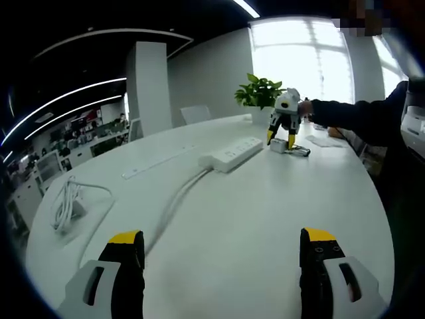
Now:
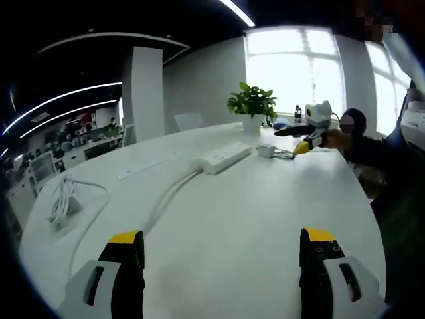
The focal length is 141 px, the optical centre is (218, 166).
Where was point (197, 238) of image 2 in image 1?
[210, 246]
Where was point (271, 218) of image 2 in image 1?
[287, 223]
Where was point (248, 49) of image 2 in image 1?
[254, 41]
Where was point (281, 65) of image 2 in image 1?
[288, 57]
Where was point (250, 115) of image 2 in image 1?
[259, 107]
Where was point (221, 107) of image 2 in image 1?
[229, 99]
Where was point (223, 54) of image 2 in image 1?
[228, 46]
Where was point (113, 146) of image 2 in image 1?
[120, 141]
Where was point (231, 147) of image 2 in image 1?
[242, 142]
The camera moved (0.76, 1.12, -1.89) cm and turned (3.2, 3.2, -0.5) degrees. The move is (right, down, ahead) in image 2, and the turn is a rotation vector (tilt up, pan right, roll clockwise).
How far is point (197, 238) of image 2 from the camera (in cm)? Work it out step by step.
Match in image 1: (210, 246)
Lens distortion: too large to triangulate
Estimated depth: about 15.2 cm
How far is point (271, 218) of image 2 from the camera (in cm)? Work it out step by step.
Match in image 1: (287, 223)
Lens distortion: too large to triangulate
Estimated depth: about 17.5 cm
